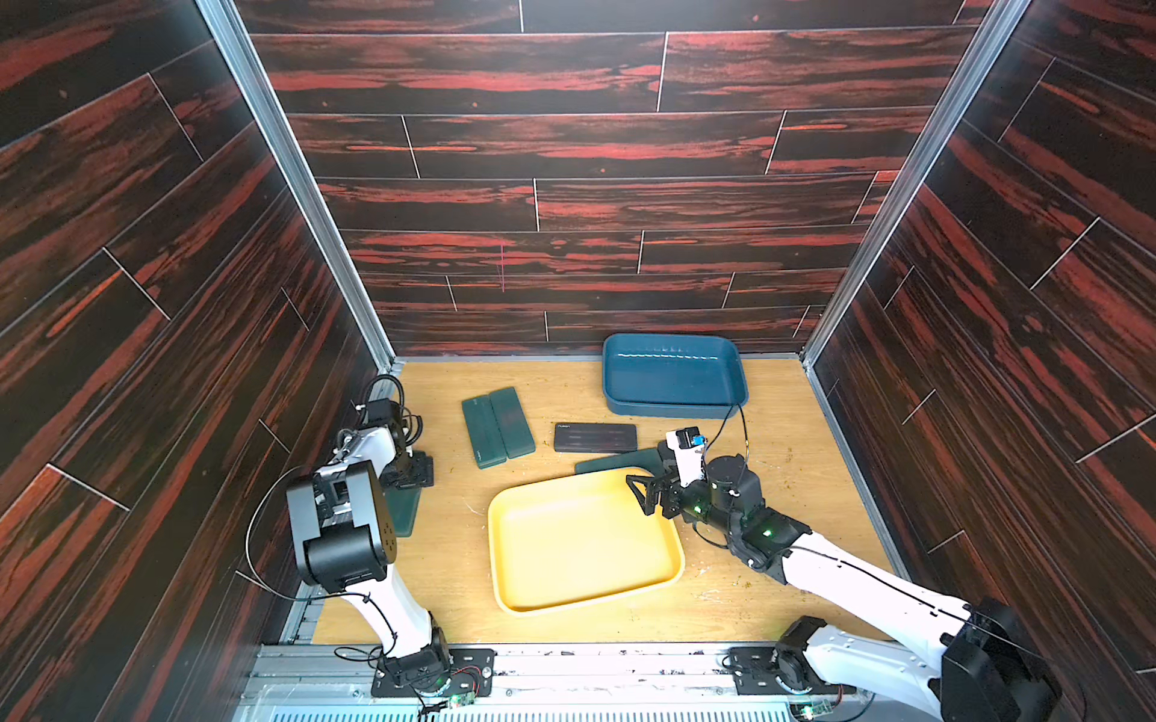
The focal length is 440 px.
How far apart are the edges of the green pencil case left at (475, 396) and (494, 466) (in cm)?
19.8
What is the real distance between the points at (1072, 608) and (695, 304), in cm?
82.2
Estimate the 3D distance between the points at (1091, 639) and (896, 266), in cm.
68.9
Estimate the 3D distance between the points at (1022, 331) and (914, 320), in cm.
22.0
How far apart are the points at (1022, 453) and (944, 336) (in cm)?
23.9
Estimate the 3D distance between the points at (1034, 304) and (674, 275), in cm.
61.1
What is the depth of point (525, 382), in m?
1.174
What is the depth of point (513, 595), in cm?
82.6
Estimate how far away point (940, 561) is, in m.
0.825
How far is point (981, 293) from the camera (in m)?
0.722
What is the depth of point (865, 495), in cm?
101.7
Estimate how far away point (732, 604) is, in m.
0.827
